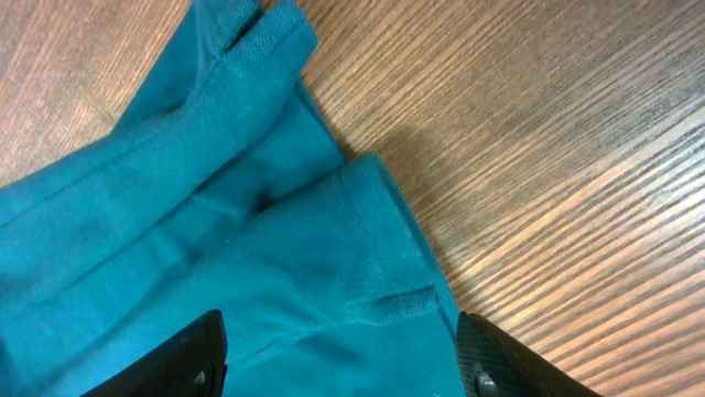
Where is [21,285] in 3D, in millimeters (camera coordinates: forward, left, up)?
(258, 238, -64)

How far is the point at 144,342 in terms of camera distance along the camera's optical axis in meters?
0.229

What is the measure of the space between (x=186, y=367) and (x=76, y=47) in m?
0.214

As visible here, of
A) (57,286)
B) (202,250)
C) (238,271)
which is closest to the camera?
(238,271)

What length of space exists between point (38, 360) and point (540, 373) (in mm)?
385

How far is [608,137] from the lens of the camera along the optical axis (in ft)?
0.480

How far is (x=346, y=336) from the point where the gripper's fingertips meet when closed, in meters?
0.117

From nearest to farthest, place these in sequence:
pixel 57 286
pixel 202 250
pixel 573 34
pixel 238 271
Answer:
pixel 573 34 < pixel 238 271 < pixel 202 250 < pixel 57 286

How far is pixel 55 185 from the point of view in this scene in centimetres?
21.3

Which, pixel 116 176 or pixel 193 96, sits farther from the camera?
pixel 116 176

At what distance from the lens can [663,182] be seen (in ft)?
0.479

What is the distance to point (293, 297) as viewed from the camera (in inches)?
7.11

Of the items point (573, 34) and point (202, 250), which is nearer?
point (573, 34)

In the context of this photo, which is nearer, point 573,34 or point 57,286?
point 573,34

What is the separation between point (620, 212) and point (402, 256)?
9.6 centimetres

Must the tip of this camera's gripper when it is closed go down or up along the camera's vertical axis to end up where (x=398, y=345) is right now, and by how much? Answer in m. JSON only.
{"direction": "down", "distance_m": 0.047}

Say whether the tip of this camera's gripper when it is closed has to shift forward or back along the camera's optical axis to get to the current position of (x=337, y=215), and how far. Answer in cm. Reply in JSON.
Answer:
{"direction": "forward", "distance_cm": 6.8}

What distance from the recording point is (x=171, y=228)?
0.701 feet

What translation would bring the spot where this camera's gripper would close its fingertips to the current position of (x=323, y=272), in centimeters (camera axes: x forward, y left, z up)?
(7.7, 1.2, -0.1)

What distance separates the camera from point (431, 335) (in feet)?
0.620

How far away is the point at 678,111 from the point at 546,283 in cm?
8.8

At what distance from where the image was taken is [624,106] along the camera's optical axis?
142mm

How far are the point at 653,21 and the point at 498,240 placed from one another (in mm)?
103

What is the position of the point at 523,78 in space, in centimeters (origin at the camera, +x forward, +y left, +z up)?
(14.9, -7.3, 5.0)

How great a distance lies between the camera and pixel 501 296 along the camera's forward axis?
17.6 centimetres

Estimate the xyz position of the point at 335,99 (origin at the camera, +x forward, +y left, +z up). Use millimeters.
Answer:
(171, 6, 47)

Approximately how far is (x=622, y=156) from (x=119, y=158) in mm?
238
